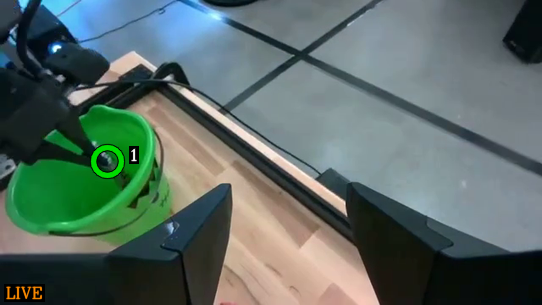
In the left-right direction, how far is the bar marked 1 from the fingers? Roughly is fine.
left: 212 millimeters
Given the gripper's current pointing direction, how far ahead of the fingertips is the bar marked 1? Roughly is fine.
216 millimeters
